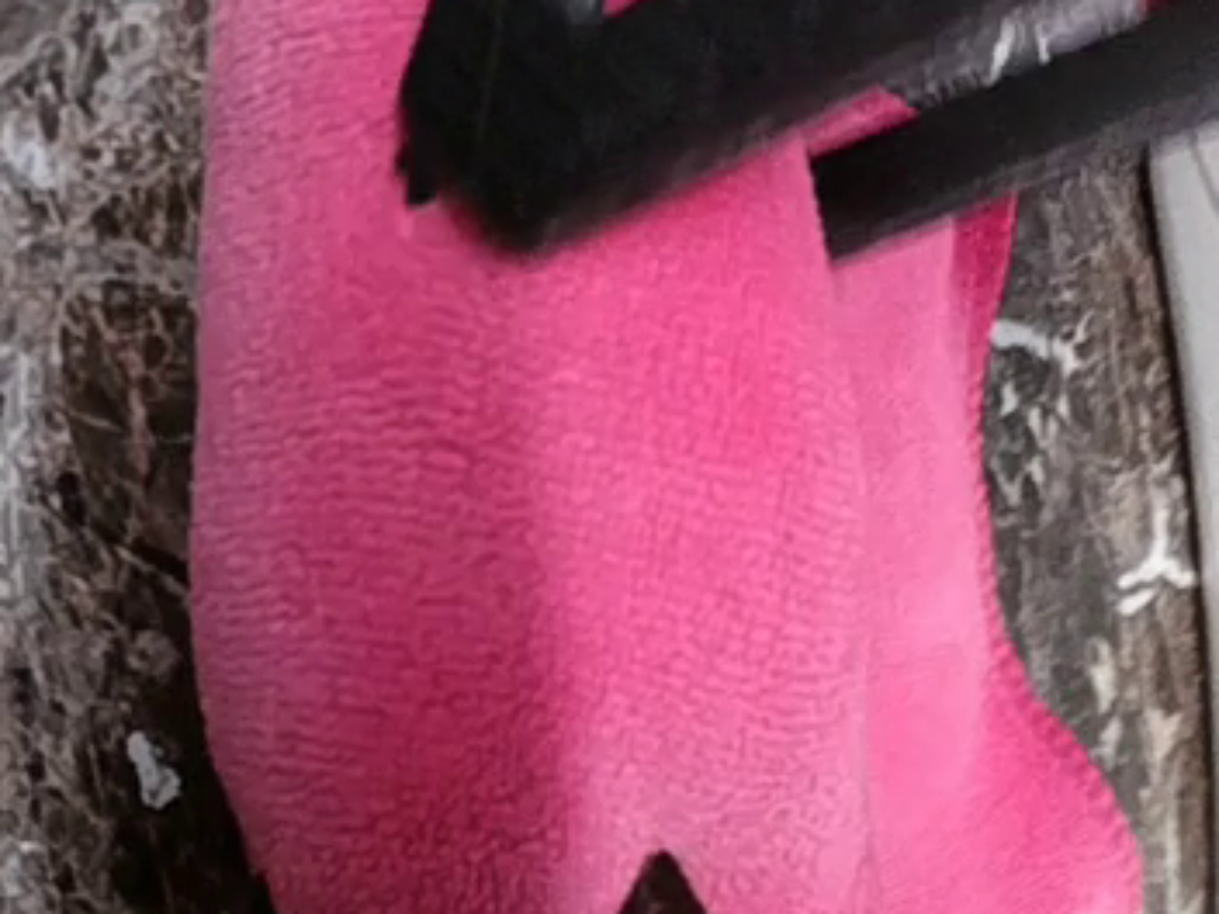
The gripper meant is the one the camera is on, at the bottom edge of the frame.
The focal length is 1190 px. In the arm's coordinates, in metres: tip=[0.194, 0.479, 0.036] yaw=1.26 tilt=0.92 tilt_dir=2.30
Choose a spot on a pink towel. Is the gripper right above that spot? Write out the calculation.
Pink towel: pixel (597, 545)
Where the gripper would land: (464, 905)
Gap right in the picture ≈ -0.006 m, after correcting for the viewing angle (in raw pixels, the point is right of the landing spot)
Gap up in the picture ≈ 0.029 m
Picture right, in the arm's axes = (cos(yaw), sin(yaw)) = (cos(1.26), sin(1.26)) = (0.306, 0.952)
Picture up, in the arm's axes = (-sin(yaw), cos(yaw)) = (-0.952, 0.306)
Move = gap right × picture right + gap up × picture up = -0.006 × (0.306, 0.952) + 0.029 × (-0.952, 0.306) = (-0.029, 0.003) m
Target = tip + move = (0.194, 0.479) + (-0.029, 0.003) = (0.165, 0.482) m
Distance to move = √((-0.029)² + 0.003²) = 0.029 m
Lined up (within 0.02 m)? 0.029 ≥ 0.02, so no
